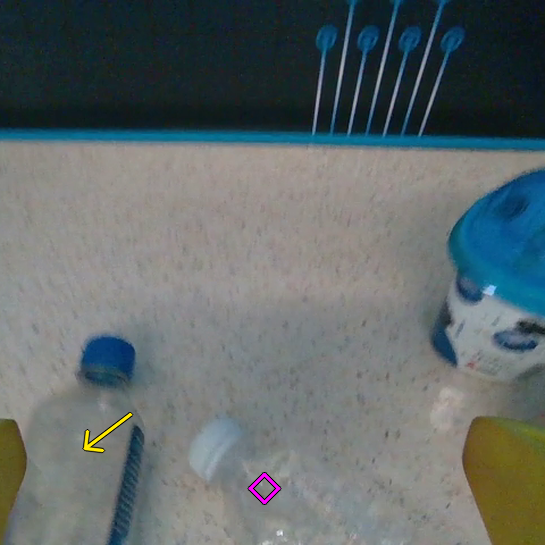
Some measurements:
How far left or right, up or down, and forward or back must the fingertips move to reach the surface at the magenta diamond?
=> 1.3 centimetres right, 13.9 centimetres down and 9.8 centimetres forward in the gripper frame.
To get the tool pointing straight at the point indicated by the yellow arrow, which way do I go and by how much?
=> The offset is 9.0 centimetres left and 13.1 centimetres down.
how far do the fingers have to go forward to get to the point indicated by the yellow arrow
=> It's 11.8 centimetres.
